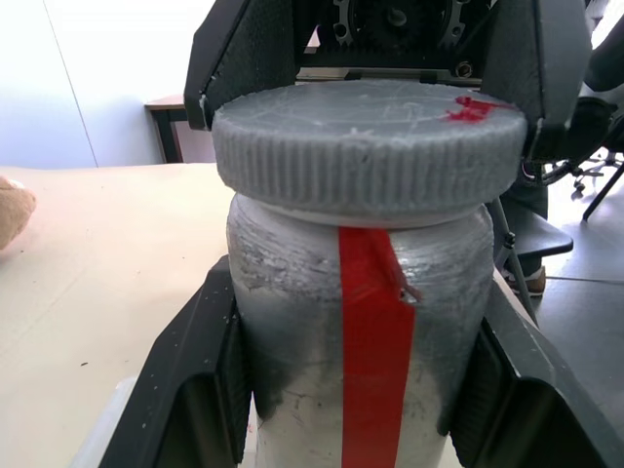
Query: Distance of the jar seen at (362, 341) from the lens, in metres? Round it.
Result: 0.06m, roughly.
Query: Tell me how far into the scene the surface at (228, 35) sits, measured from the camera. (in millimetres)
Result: It's roughly 64mm from the lens.
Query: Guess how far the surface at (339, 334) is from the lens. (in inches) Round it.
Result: 2in, roughly.
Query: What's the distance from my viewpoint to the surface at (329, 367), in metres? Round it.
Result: I'd estimate 0.06m.
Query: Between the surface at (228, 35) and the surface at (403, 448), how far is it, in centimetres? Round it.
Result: The distance is about 8cm.
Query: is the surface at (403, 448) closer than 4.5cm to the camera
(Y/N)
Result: N
